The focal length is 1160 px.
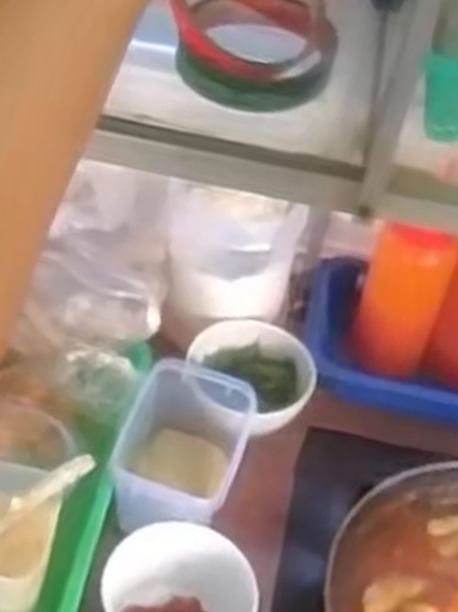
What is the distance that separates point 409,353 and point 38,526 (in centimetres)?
34.9

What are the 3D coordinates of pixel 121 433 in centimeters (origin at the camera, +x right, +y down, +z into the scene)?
(-7.2, 8.5, 78.3)

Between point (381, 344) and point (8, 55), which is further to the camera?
point (381, 344)

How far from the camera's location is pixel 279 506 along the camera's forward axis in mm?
846

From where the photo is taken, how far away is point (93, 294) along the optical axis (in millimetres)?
843

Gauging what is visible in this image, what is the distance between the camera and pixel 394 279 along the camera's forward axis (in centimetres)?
88.6

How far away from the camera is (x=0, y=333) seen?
12.48 inches

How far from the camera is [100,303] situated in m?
0.84

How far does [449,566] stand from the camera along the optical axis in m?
0.81

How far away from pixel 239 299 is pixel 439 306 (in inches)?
6.00

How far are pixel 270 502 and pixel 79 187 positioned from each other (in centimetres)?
27.0

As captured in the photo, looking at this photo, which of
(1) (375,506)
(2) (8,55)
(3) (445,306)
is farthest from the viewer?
(3) (445,306)

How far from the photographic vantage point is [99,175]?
87.2 cm

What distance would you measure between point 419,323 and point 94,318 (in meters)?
0.26

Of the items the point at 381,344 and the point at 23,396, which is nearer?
the point at 23,396

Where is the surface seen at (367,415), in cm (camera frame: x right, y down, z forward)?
(10.3, 8.1, 88.6)

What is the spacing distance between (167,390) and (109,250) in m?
0.12

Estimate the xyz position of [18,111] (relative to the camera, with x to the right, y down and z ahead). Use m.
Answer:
(-0.058, -0.054, 0.314)

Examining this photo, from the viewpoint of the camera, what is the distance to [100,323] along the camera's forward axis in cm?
83.8

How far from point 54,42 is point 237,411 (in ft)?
1.69

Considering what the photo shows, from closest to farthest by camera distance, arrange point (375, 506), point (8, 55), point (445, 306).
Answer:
point (8, 55) < point (375, 506) < point (445, 306)

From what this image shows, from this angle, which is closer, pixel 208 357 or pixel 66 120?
pixel 66 120

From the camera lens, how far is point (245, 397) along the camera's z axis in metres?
0.82
